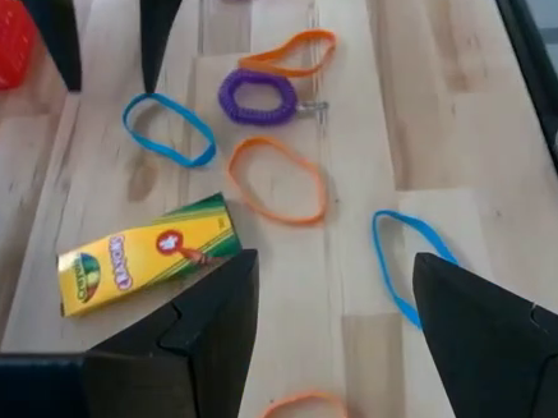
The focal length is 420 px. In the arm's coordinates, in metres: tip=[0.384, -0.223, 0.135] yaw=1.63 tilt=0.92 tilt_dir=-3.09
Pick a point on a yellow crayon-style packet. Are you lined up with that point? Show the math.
Yellow crayon-style packet: at (148, 255)
Where the gripper would land if it went straight down: (316, 367)
Gap right in the picture ≈ -0.090 m
Gap up in the picture ≈ 0.054 m
Picture right, in the arm's axes = (cos(yaw), sin(yaw)) = (cos(1.63), sin(1.63)) = (-0.059, 0.998)
Picture up, in the arm's axes = (-sin(yaw), cos(yaw)) = (-0.998, -0.059)
Move = gap right × picture right + gap up × picture up = -0.090 × (-0.059, 0.998) + 0.054 × (-0.998, -0.059) = (-0.049, -0.093) m
Target = tip + move = (0.384, -0.223) + (-0.049, -0.093) = (0.335, -0.316) m
Distance to move = √((-0.049)² + (-0.093)²) = 0.105 m
Lined up (within 0.02 m)? 0.105 ≥ 0.02, so no
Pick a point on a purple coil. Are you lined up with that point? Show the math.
Purple coil: at (257, 95)
Where the gripper would land if it went straight down: (316, 367)
Gap right in the picture ≈ -0.036 m
Gap up in the picture ≈ 0.171 m
Picture right, in the arm's axes = (cos(yaw), sin(yaw)) = (cos(1.63), sin(1.63)) = (-0.059, 0.998)
Picture up, in the arm's axes = (-sin(yaw), cos(yaw)) = (-0.998, -0.059)
Move = gap right × picture right + gap up × picture up = -0.036 × (-0.059, 0.998) + 0.171 × (-0.998, -0.059) = (-0.169, -0.046) m
Target = tip + move = (0.384, -0.223) + (-0.169, -0.046) = (0.215, -0.269) m
Distance to move = √((-0.169)² + (-0.046)²) = 0.175 m
Lined up (within 0.02 m)? 0.175 ≥ 0.02, so no
